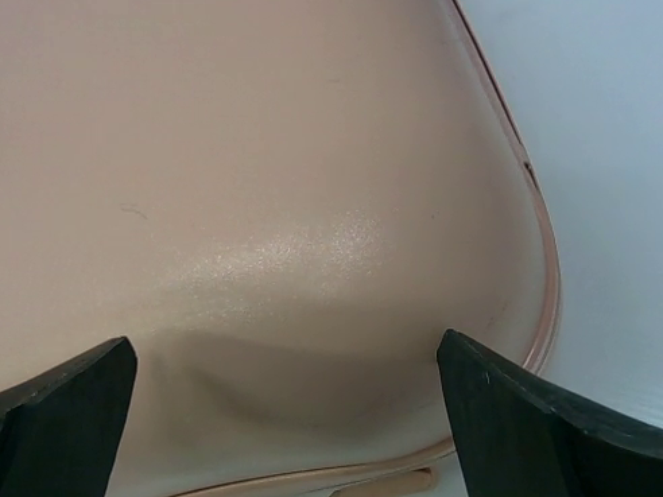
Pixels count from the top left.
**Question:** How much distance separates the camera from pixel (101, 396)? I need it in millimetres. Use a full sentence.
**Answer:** The range from the camera to pixel (101, 396) is 120 millimetres.

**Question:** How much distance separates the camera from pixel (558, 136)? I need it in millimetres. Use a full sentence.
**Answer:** The range from the camera to pixel (558, 136) is 382 millimetres.

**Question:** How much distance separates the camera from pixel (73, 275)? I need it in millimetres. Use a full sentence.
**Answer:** The range from the camera to pixel (73, 275) is 190 millimetres.

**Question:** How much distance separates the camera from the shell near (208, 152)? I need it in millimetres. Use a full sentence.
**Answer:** The range from the camera to the shell near (208, 152) is 188 millimetres.

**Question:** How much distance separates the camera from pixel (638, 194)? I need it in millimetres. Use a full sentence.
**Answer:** The range from the camera to pixel (638, 194) is 344 millimetres.

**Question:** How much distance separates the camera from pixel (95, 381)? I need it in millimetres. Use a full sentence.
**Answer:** The range from the camera to pixel (95, 381) is 117 millimetres.

